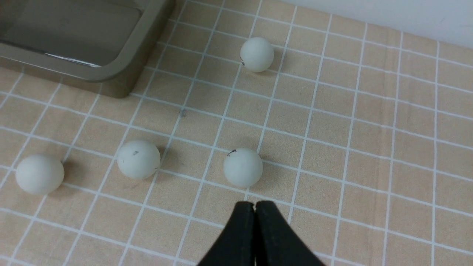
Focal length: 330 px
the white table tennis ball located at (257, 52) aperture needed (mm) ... 39
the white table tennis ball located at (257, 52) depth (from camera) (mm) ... 382
